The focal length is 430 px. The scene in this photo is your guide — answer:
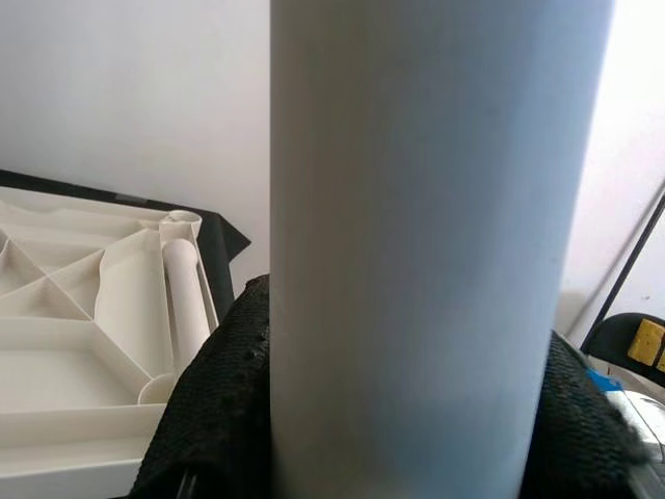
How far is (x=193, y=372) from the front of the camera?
6.4 centimetres

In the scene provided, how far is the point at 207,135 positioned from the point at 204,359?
2.528ft

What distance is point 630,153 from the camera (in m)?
0.892

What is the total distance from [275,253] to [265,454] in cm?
2.9

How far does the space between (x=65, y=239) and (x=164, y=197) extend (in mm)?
247

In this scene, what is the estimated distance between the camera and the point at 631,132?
87.2 centimetres

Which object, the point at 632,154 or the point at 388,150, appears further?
the point at 632,154

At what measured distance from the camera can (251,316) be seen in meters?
0.073

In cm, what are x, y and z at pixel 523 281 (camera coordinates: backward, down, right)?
(-5.7, 0.4, 2.5)

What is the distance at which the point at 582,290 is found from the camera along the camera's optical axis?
101.7cm

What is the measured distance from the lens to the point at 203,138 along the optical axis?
771 millimetres

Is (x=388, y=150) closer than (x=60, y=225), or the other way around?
(x=388, y=150)

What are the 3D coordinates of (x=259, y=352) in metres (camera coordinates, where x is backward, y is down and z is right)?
(-0.065, 0.016, -0.012)

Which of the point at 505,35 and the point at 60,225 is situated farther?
the point at 60,225

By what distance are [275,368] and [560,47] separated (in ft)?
0.176

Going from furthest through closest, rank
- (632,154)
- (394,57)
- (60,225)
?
(632,154) > (60,225) > (394,57)

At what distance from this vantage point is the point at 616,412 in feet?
0.201

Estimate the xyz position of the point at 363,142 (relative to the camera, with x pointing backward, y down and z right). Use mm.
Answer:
(-51, -13, 3)

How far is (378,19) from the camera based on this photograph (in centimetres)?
4.7

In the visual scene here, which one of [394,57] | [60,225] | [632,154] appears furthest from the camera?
[632,154]

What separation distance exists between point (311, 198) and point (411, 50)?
0.021 m

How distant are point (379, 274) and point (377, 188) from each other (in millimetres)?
11

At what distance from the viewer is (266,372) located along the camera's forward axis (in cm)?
6.3
